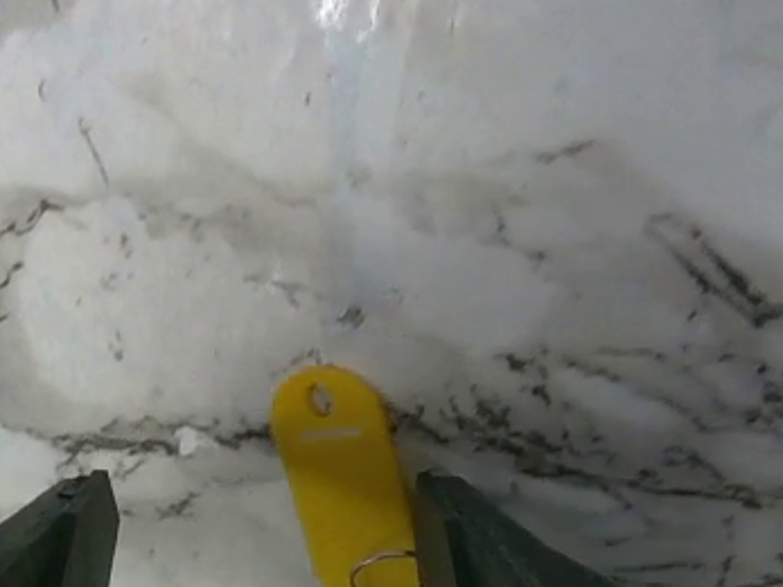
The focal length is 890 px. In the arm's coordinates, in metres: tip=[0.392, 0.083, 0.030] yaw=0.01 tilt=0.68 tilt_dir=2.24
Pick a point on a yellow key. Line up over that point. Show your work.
Yellow key: pixel (326, 418)
Going straight down, the gripper lands at: (296, 466)
Error right in the image: about 0.006 m
Error up in the image: about 0.010 m
Image right, in the arm's axes = (cos(yaw), sin(yaw)) = (cos(0.01), sin(0.01)) = (1.000, 0.010)
Image up, in the arm's axes = (-sin(yaw), cos(yaw)) = (-0.010, 1.000)
Move = error right * image right + error up * image up = 0.006 * (1.000, 0.010) + 0.010 * (-0.010, 1.000) = (0.006, 0.010) m
New position = tip + move = (0.392, 0.083) + (0.006, 0.010) = (0.398, 0.093) m
Distance to move = sqrt(0.006^2 + 0.010^2) = 0.012 m
Lined up before moving (within 0.02 m)? 0.012 < 0.02, so yes
